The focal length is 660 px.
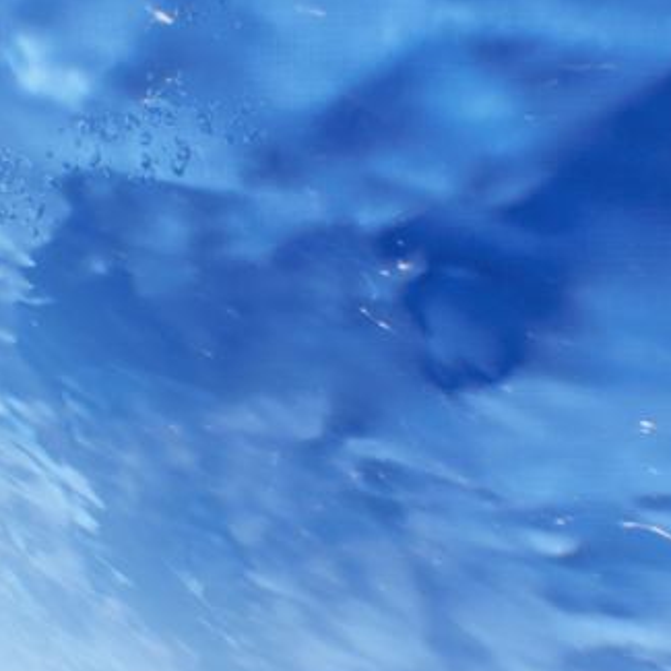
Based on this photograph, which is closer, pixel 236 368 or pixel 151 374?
pixel 236 368

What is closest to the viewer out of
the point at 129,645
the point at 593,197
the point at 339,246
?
the point at 593,197

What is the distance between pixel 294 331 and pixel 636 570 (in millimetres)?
5677

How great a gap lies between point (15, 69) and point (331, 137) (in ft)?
16.6

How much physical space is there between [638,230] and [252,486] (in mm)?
8391

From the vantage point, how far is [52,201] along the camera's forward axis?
1046 cm

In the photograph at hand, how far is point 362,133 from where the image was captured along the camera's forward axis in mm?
7531

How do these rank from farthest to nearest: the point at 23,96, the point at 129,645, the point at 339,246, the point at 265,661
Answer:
the point at 129,645 → the point at 265,661 → the point at 23,96 → the point at 339,246

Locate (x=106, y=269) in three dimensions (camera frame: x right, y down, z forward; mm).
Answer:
(-3976, -1131, 10892)

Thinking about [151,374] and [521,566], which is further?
[151,374]

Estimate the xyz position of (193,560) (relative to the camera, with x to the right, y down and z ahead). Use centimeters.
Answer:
(-368, 572, 1618)

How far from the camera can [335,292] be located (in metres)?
9.03

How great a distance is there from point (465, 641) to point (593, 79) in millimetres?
10090

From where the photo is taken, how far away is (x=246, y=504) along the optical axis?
13.3m

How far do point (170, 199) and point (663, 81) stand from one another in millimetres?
5987

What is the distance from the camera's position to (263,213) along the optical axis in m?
8.76

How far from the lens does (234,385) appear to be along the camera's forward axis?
11192 mm

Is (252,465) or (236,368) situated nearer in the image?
(236,368)

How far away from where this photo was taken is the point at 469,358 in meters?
8.73

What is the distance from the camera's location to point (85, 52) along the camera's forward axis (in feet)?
27.7

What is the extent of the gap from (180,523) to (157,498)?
830 mm

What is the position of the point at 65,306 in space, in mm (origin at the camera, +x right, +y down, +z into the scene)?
(-5265, -557, 12109)

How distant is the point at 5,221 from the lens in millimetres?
11381
